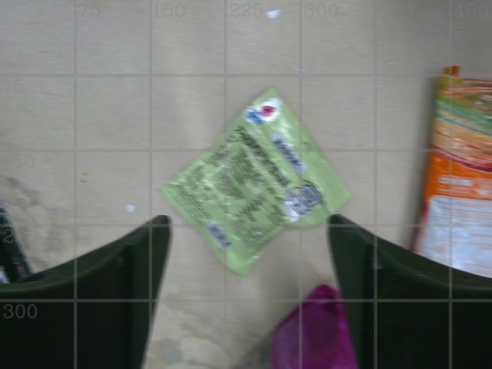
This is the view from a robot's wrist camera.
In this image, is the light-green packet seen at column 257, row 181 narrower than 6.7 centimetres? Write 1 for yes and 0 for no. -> 0
